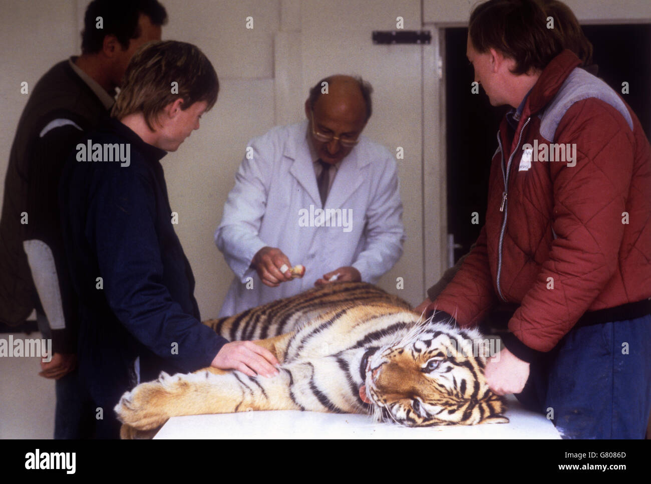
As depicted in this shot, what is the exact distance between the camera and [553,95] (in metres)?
1.71

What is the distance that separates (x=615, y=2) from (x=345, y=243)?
4.56ft

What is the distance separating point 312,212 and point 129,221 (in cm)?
88

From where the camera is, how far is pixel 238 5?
8.46 feet

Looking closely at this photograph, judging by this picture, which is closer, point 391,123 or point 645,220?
point 645,220

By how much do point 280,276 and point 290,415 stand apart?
2.07 feet

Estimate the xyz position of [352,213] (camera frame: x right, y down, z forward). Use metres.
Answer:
(0.11, -0.11, 2.56)

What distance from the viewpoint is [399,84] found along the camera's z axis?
8.50 ft

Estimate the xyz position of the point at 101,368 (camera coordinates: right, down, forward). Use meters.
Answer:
(-0.71, 0.40, 2.06)

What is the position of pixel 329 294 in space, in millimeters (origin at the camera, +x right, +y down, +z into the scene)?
(15, 204, 2523)

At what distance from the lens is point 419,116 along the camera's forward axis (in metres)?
2.62

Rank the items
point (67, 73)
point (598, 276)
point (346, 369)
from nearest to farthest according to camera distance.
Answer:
point (598, 276) → point (346, 369) → point (67, 73)

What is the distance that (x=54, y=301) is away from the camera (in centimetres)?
232

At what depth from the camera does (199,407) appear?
1868 mm

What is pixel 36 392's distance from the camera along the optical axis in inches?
100

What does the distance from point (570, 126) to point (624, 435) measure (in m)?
0.85

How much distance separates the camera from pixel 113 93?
2.41 meters

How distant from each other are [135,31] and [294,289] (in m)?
1.16

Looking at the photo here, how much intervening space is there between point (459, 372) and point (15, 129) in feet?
6.22

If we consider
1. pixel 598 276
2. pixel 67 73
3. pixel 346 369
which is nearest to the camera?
pixel 598 276

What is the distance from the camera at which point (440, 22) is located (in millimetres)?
2570

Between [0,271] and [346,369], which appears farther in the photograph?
[0,271]

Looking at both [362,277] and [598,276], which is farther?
[362,277]
